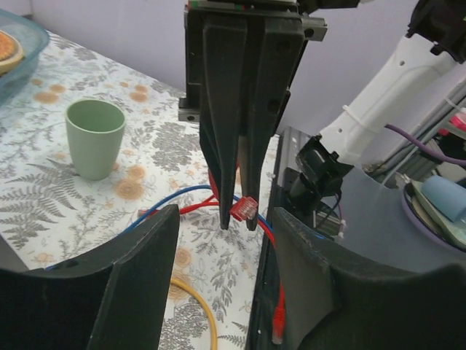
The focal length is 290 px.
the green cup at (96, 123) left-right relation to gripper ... Left
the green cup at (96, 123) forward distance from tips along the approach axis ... 10.0 in
